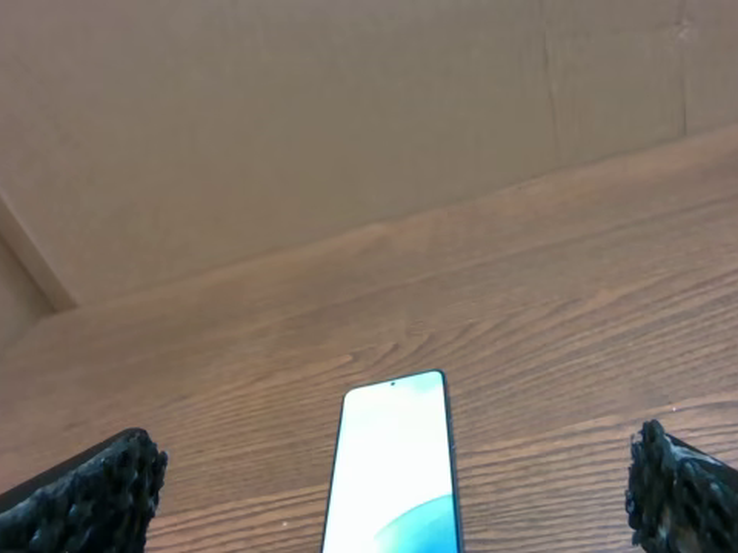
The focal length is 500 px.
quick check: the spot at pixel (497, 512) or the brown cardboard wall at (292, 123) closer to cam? That's the spot at pixel (497, 512).
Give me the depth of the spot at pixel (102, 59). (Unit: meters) I'd estimate 0.557 m.
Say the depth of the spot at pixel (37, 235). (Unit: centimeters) 66.6 cm.
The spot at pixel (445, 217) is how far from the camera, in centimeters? Roughly 57.7 cm.
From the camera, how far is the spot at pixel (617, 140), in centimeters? I'd estimate 56.5 cm.
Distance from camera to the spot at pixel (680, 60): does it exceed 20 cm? yes
